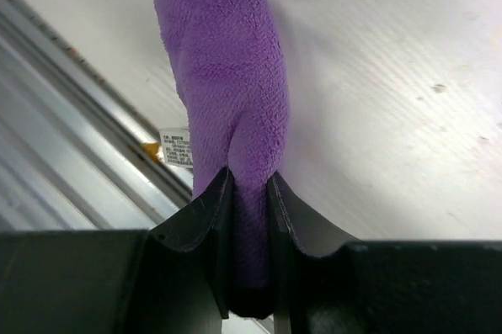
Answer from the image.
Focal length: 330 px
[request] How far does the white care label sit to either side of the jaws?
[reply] 1.7 inches left
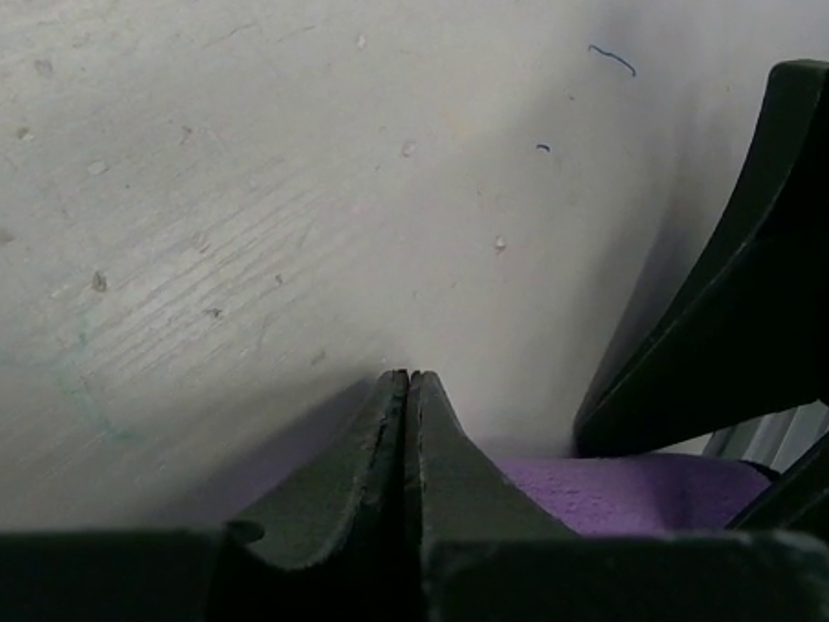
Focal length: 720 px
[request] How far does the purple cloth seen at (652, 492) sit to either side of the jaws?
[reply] 2.2 inches right
